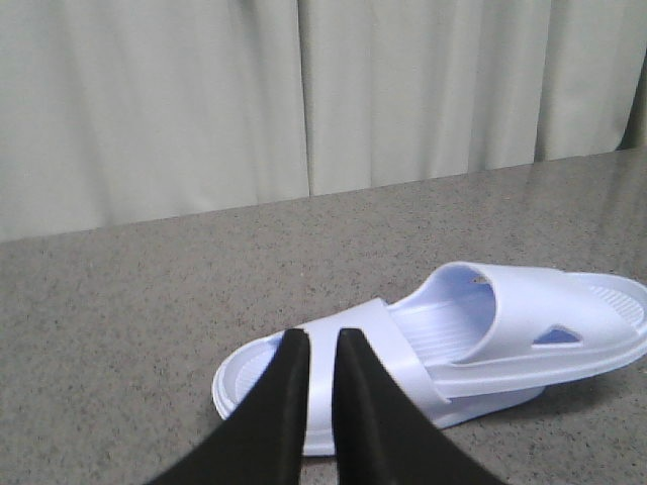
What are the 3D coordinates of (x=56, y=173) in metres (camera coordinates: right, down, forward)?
(-0.293, -0.054, 0.550)

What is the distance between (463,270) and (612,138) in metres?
0.693

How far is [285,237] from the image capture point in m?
0.571

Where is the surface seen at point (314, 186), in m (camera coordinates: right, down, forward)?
(-0.013, -0.049, 0.679)

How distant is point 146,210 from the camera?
2.001 ft

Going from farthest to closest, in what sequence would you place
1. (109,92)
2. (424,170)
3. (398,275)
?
(424,170)
(109,92)
(398,275)

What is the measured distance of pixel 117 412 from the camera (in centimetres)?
34.3

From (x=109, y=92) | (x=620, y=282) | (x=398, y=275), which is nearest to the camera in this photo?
(x=620, y=282)

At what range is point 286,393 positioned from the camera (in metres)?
0.083

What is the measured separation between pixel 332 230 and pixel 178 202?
19.6 cm

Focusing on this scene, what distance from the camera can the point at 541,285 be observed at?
32.4cm

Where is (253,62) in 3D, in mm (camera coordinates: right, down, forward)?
(-82, -186, 581)

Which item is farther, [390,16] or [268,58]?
[390,16]

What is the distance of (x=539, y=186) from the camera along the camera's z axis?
0.729m

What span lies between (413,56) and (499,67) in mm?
147

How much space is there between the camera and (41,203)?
0.556 meters

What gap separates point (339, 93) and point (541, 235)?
0.300m

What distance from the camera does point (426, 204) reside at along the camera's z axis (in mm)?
663

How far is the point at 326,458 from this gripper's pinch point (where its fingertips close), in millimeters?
227

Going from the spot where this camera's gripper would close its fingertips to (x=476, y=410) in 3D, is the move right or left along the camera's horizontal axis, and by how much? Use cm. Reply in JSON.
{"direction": "right", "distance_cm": 10.2}

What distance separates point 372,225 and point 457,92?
24.6 cm

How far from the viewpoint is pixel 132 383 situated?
1.204 feet

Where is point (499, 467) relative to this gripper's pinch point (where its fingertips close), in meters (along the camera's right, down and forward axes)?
(0.109, 0.118, 0.195)

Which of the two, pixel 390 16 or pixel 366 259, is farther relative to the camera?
pixel 390 16

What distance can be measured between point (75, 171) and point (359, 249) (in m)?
0.327

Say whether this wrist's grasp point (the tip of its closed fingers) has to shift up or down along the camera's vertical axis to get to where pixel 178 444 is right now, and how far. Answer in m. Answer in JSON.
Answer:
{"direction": "down", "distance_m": 0.108}

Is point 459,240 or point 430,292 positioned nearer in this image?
point 430,292
